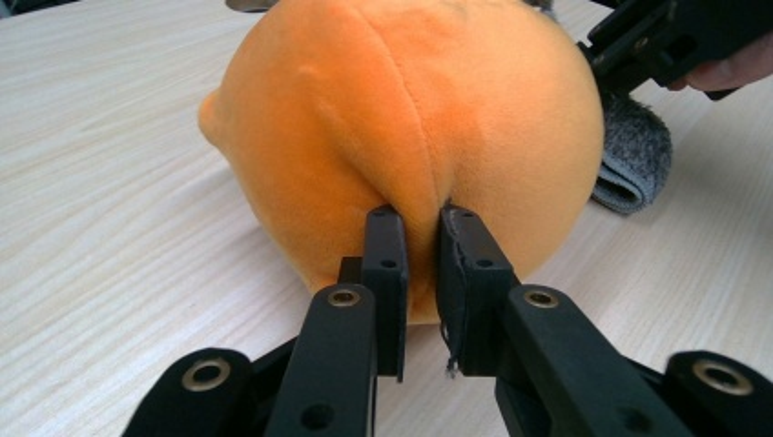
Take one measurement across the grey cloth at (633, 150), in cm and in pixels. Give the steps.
Real span ≈ 5.4 cm
Endpoints: (628, 214), (638, 105)
Span in pixels = sqrt((638 - 628)^2 + (214 - 105)^2) = 109 px
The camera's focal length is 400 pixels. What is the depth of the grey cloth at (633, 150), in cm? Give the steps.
Distance = focal length * real span / span in pixels = 400 * 5.4 / 109 = 19.8 cm
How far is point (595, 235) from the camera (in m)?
0.19
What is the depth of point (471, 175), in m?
0.10
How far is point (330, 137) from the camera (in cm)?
9.1
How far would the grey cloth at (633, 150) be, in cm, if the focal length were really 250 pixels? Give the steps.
Distance = focal length * real span / span in pixels = 250 * 5.4 / 109 = 12.4 cm
